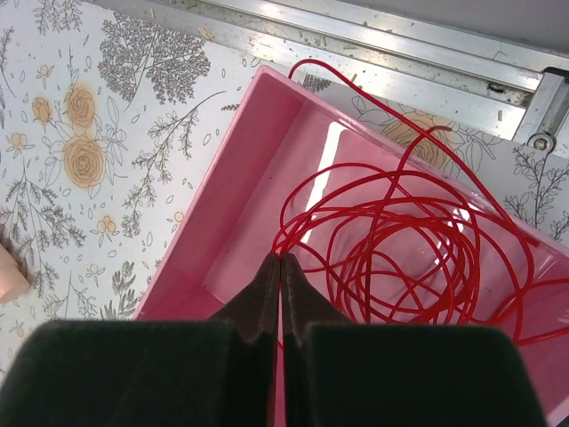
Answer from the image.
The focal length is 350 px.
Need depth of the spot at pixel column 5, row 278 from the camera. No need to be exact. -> 0.28 metres
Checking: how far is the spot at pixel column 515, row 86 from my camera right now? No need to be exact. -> 0.20 metres
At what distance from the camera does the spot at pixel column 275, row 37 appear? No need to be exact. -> 0.23 metres
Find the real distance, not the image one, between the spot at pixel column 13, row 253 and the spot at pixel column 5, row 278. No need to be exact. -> 0.03 metres
